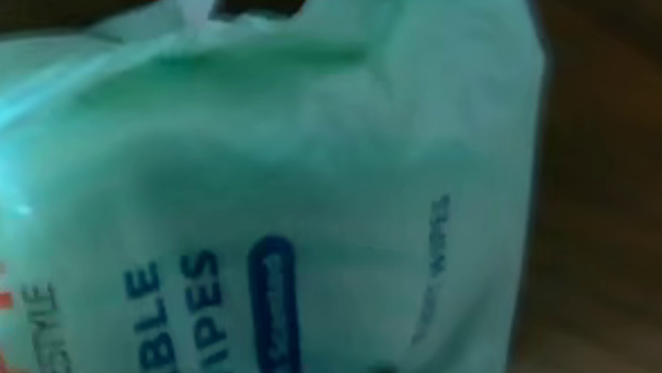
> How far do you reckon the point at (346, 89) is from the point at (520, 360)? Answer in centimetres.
It's about 5.0 centimetres.
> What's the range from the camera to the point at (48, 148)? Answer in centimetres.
Around 7.1 centimetres.
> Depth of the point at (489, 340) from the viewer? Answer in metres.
0.100 metres from the camera.
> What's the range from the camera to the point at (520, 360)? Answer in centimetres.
Approximately 10.7 centimetres.
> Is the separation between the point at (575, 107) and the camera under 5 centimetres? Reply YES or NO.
NO.
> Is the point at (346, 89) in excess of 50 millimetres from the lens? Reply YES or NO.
YES.
